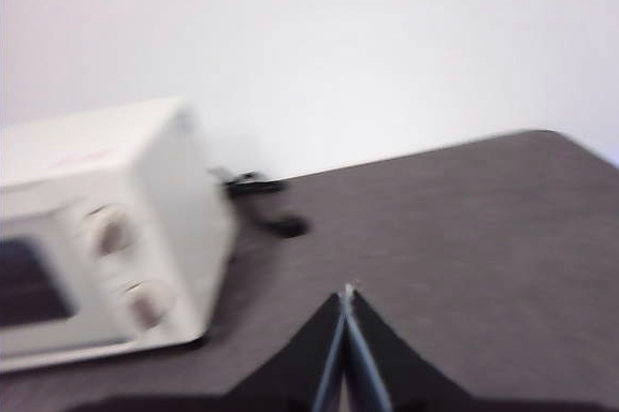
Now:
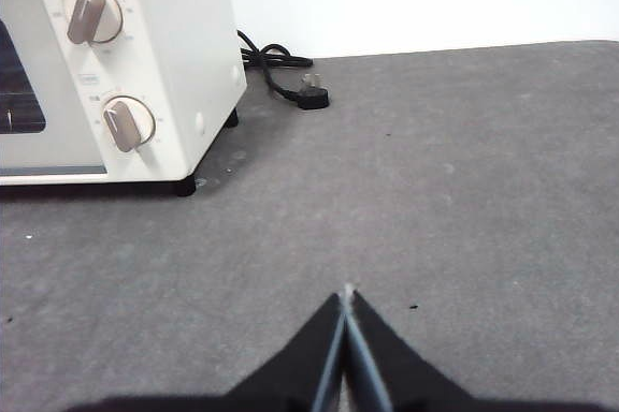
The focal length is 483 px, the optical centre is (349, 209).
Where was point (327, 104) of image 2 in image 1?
[305, 231]
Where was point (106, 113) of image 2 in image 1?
[131, 301]
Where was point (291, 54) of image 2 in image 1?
[265, 178]
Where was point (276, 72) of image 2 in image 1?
[254, 199]
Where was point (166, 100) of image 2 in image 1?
[179, 281]
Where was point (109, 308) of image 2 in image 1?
out of view
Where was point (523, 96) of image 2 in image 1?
[472, 201]
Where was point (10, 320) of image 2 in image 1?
out of view
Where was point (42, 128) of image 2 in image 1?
[72, 316]
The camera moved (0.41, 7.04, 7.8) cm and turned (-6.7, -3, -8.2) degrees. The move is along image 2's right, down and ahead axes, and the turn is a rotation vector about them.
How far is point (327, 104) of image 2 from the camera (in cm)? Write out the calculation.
Match in image 1: (305, 231)
Lens distortion: small
Without the rotation = (305, 231) rotated by (6.7, 3, 8.2) degrees = (332, 170)
Parallax in y = 170 - 104 = 66 px
Pixels from centre = 170 - 209 = -39 px
Depth = (focal length · move down - pixels from centre · move ahead) / parallax = (483 · 7.04 - (-39) · 7.8) / 66 = (3400.32 - (-304.2)) / 66 = 3704.52 / 66 = 56.1 cm
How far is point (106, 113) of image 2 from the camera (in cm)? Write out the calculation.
Match in image 1: (131, 301)
Lens distortion: small
Without the rotation = (131, 301) rotated by (6.7, 3, 8.2) degrees = (157, 213)
Parallax in y = 213 - 113 = 100 px
Pixels from centre = 213 - 209 = 4 px
Depth = (focal length · move down - pixels from centre · move ahead) / parallax = (483 · 7.04 - 4 · 7.8) / 100 = (3400.32 - 31.2) / 100 = 3369.12 / 100 = 33.7 cm
